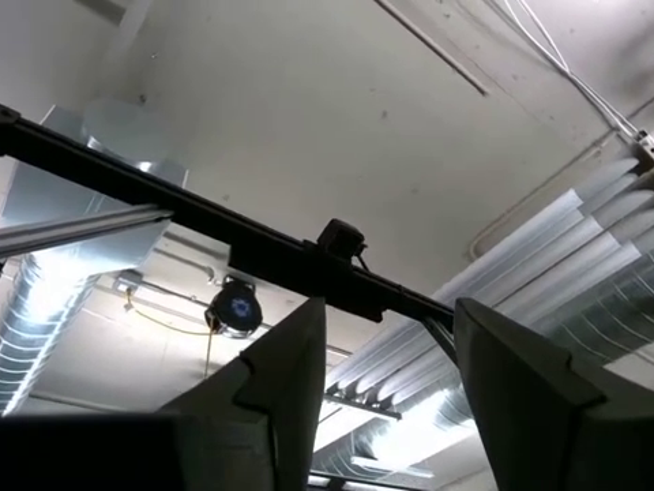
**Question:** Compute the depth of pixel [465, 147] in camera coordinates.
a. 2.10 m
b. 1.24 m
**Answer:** a

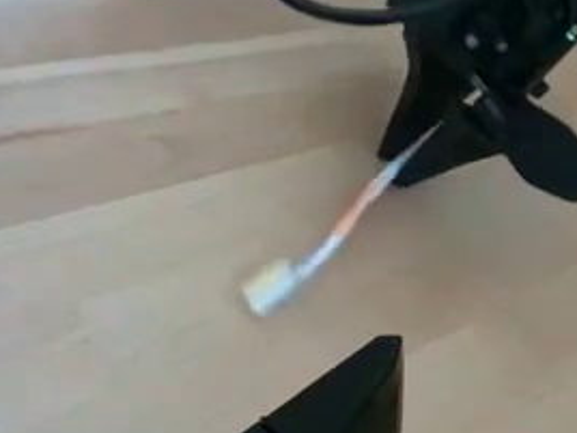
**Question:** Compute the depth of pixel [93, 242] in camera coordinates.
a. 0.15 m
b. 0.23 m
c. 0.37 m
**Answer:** c

